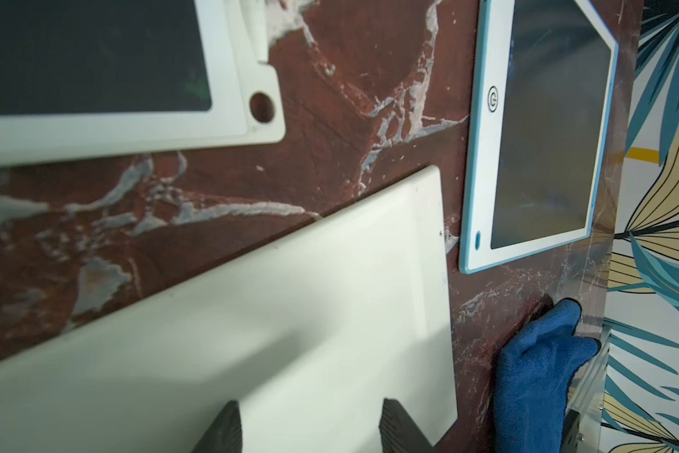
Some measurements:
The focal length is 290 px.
In this photo, which edge of the white bezel at (106, 136) faces toward the white-framed tablet at (546, 57): right or left? Answer: right
If the robot finishes with the white bezel at (106, 136) and moves on to the white-framed tablet at (546, 57), is its sideways motion in the image to the left or right? Answer: right
If the white bezel at (106, 136) and the white-framed tablet at (546, 57) were towed in a line straight toward the camera, would the white-framed tablet at (546, 57) be in front? Answer: no
If the camera moved only as far as the white-framed tablet at (546, 57) is away, would it still fall short of the white bezel at (106, 136)? Answer: no
